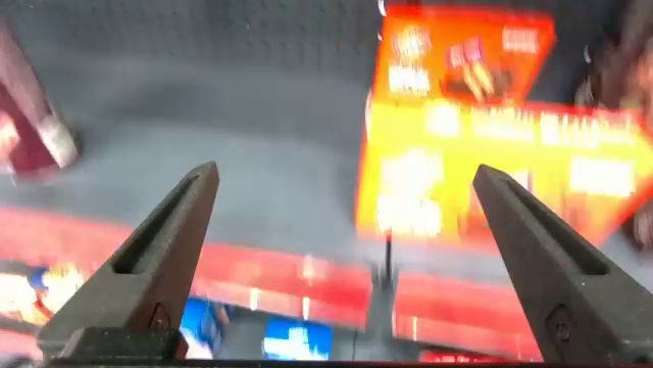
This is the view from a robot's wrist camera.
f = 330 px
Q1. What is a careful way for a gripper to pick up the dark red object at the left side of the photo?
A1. Close the fingers gently around its sides and lift it slowly so it doesn't slip.

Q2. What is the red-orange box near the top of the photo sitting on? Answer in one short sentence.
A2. The red-orange box is on top of a yellow-orange box.

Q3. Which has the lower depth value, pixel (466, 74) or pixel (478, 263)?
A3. pixel (478, 263)

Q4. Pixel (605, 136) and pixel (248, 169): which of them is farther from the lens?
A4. pixel (248, 169)

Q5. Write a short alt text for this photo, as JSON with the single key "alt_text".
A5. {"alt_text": "Blurry view between two dark gripper fingers of brightly coloured packages on a grey shelf with a red front edge"}

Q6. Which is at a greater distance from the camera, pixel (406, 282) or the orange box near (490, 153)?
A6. pixel (406, 282)

